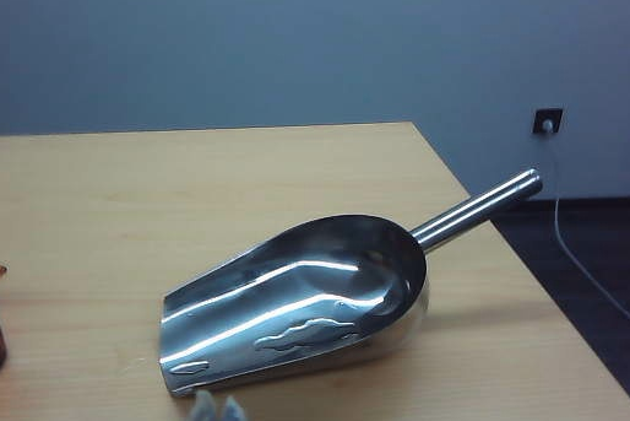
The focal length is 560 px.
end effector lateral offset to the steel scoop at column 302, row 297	Right 24 millimetres
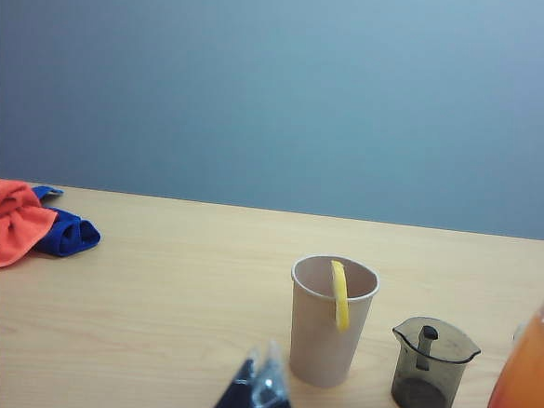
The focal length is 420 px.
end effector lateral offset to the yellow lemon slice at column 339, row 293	Right 38 millimetres
